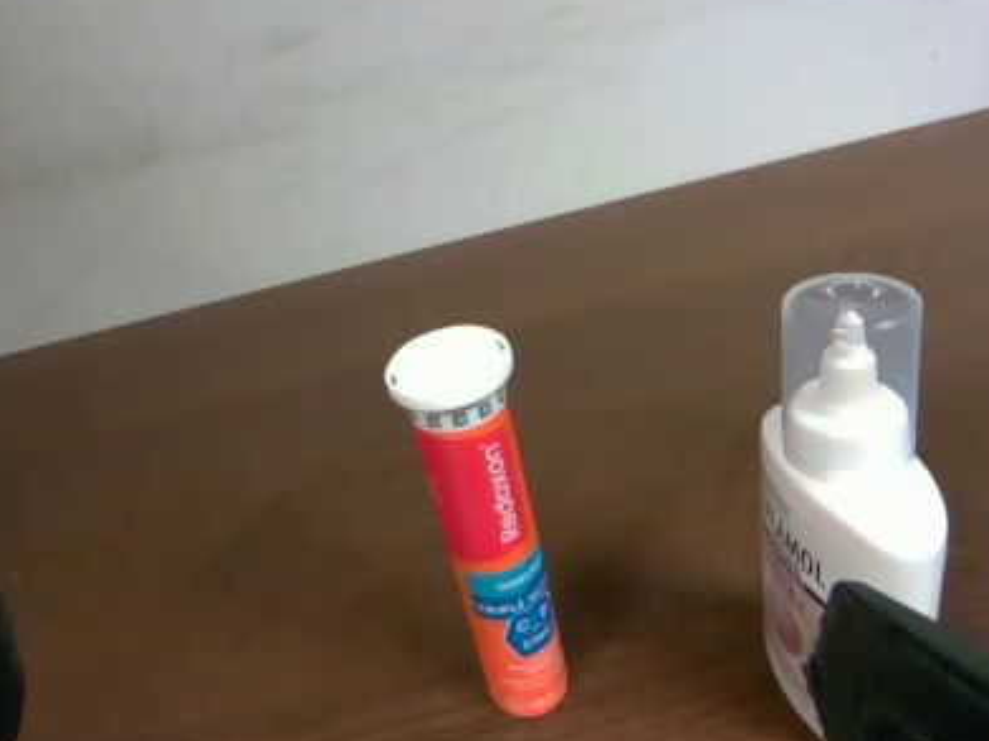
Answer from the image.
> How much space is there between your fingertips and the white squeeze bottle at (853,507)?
Roughly 14.8 centimeters.
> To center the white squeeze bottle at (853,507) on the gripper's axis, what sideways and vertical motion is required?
Right 10.5 centimeters and down 5.2 centimeters.
